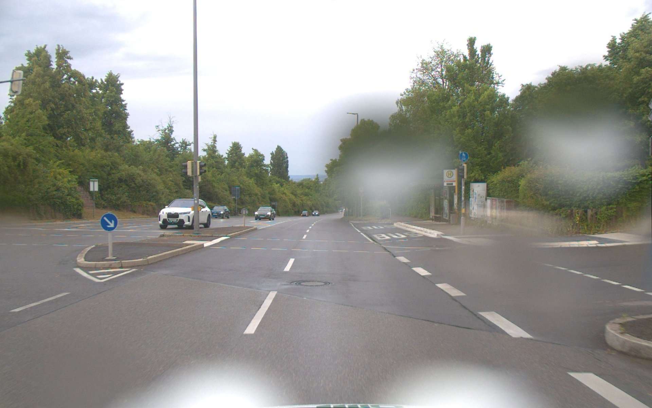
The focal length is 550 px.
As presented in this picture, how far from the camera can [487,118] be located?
31451mm

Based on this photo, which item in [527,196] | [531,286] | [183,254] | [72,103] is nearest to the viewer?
[531,286]

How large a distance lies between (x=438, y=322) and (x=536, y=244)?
1155 cm

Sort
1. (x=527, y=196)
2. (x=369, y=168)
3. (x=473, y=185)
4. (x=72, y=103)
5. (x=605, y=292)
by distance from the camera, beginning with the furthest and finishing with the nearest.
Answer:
(x=369, y=168)
(x=72, y=103)
(x=473, y=185)
(x=527, y=196)
(x=605, y=292)

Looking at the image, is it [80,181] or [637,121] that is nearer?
[637,121]

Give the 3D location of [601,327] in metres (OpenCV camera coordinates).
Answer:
(3.42, 1.53, 6.93)

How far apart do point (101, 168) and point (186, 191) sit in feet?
43.3

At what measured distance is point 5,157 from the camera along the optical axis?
33570 millimetres

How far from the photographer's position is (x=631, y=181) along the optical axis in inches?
755

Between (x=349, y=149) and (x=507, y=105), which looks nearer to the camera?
(x=507, y=105)

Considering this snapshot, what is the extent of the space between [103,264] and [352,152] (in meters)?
46.9

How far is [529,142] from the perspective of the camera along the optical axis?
3400 centimetres

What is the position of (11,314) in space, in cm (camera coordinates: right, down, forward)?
(-430, 146, 737)

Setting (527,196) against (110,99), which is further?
(110,99)

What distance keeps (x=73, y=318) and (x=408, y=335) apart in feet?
14.3

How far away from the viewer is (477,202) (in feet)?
100

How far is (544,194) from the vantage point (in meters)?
21.4

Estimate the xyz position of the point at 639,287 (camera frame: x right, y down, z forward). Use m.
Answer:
(5.31, 1.43, 9.43)

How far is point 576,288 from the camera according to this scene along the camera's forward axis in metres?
9.61

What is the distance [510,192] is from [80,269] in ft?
67.6

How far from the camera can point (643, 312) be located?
7.65 metres

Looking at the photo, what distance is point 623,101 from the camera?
21.5 meters

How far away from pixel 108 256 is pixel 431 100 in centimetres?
2703
